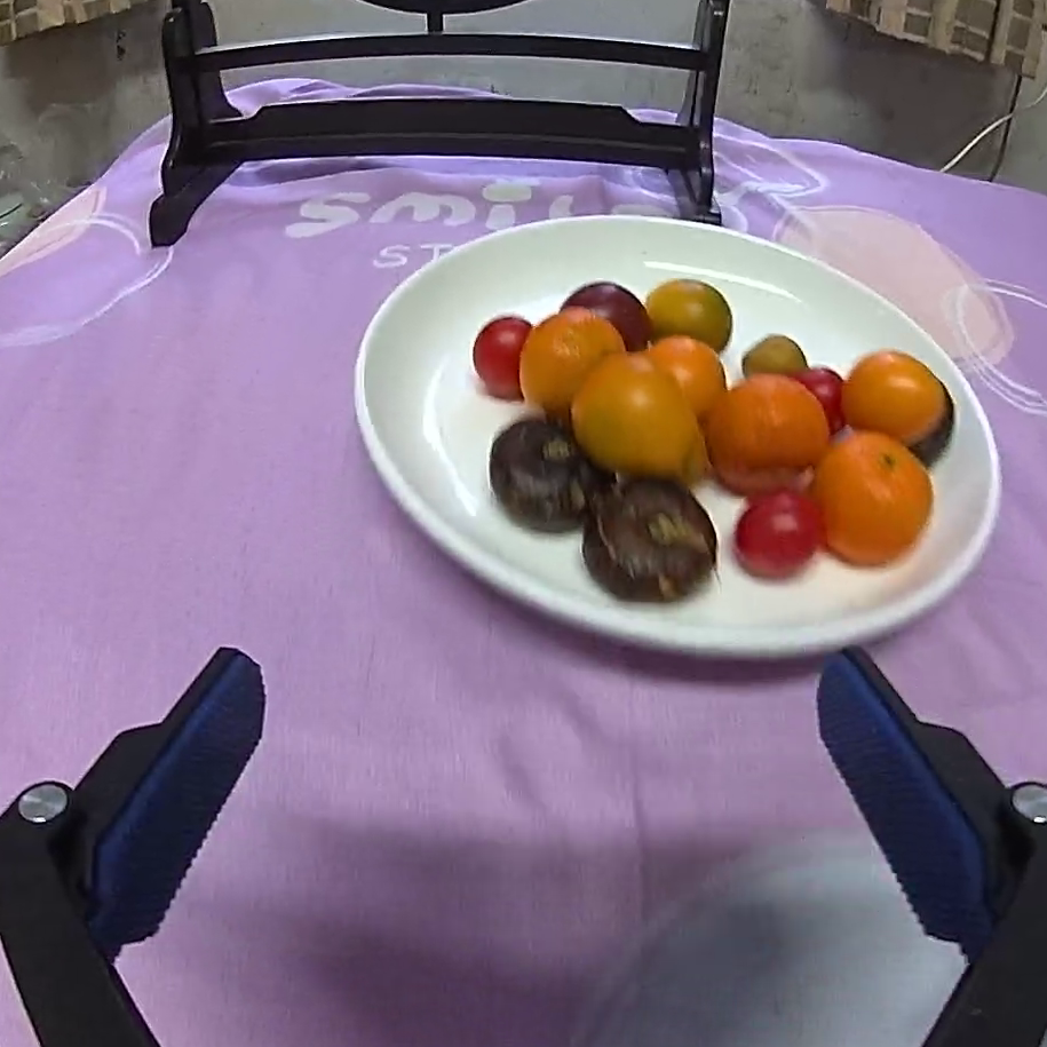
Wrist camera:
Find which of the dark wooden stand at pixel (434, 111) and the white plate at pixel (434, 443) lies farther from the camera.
The dark wooden stand
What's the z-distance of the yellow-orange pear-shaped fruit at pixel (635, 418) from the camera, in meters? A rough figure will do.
0.21 m
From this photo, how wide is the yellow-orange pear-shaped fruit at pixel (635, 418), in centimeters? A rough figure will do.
4 cm
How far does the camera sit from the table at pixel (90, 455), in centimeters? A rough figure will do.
25 cm
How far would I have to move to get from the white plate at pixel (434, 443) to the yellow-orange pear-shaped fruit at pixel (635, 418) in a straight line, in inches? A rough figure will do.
3 in
